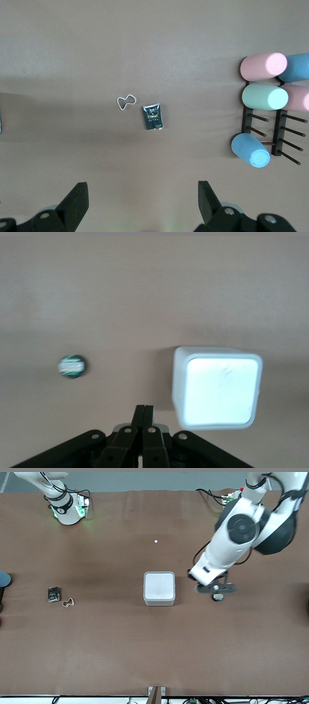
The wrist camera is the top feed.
How far are the fingers' ends from the packet at column 154, row 117, in m? I'd put it at 0.403 m.
